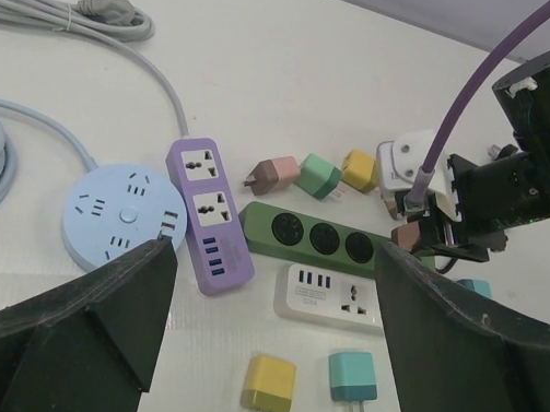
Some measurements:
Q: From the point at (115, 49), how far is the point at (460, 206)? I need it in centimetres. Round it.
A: 41cm
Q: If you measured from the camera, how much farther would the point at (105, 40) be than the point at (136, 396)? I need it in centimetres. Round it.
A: 36cm
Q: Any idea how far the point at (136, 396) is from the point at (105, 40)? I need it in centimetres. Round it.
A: 46cm
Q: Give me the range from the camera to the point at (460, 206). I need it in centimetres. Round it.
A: 34cm
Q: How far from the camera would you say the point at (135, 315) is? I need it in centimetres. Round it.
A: 11cm
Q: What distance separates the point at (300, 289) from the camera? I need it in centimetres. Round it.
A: 43cm
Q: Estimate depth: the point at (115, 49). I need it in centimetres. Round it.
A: 49cm
